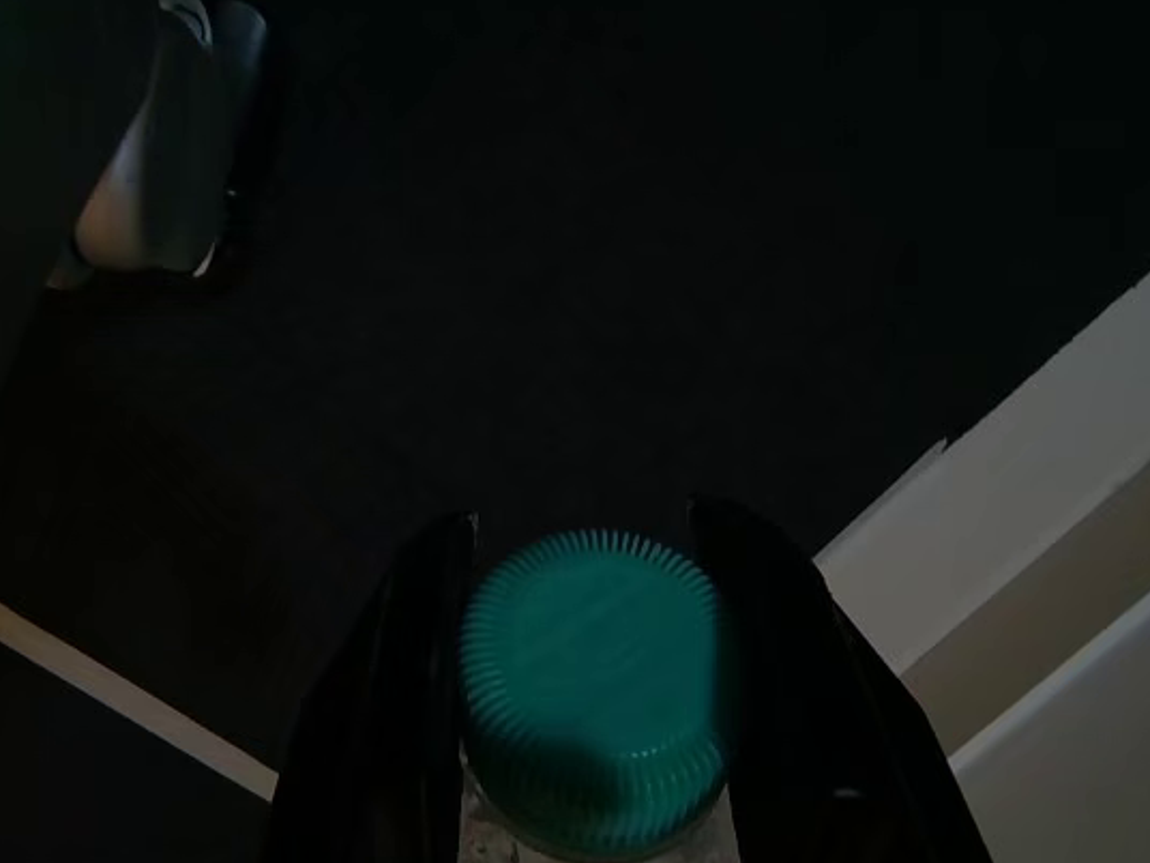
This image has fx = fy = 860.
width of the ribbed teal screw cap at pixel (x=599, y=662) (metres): 0.025
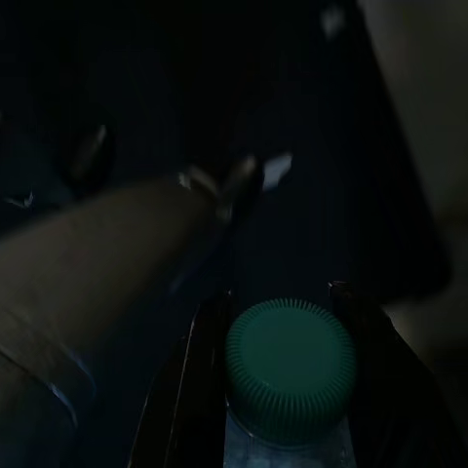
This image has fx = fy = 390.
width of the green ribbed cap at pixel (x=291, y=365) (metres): 0.025
